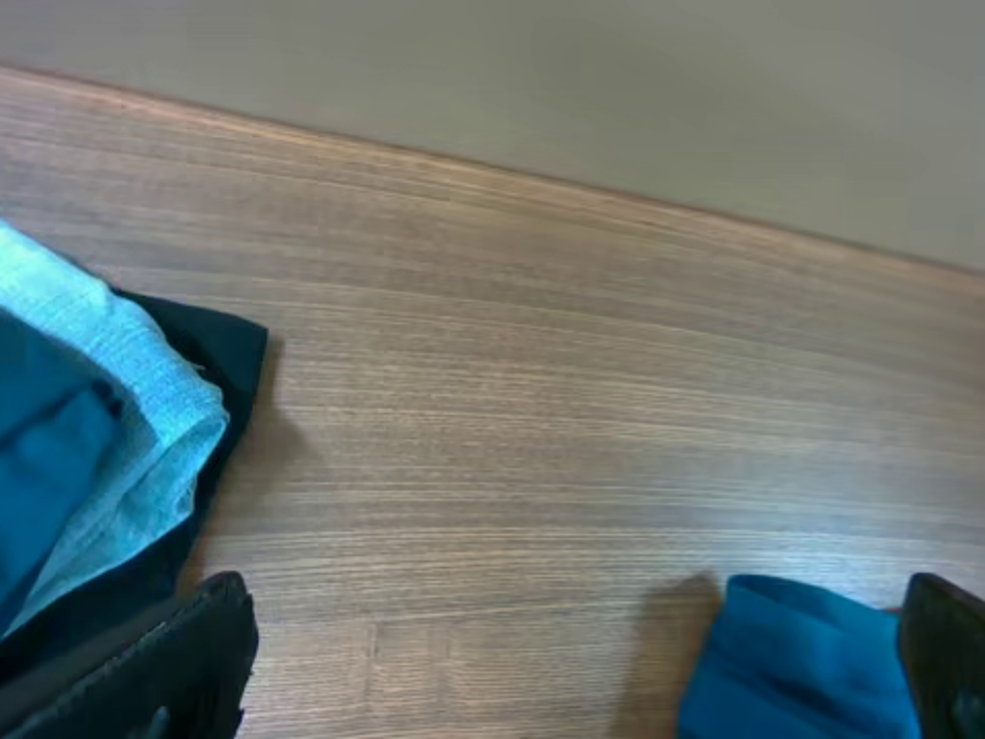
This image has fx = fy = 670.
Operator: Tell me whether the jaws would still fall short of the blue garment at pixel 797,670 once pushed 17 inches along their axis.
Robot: no
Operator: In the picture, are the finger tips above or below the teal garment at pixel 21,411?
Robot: In the picture, the finger tips are below the teal garment at pixel 21,411.
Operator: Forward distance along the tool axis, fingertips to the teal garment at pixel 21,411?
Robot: About 118 millimeters, forward only.
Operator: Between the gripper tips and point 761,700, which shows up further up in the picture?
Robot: The gripper tips are further up in the picture.
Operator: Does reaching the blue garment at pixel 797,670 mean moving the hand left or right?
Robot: Right, that's it.
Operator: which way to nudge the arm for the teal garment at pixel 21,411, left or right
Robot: Should be left.
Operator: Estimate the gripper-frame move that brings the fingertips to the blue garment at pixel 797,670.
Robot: Move 120 millimeters right, 242 millimeters down and 189 millimeters forward.
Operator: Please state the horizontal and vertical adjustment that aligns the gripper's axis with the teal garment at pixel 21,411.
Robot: The alignment correction needed for the teal garment at pixel 21,411 in the gripper frame is 185 millimeters left and 36 millimeters down.
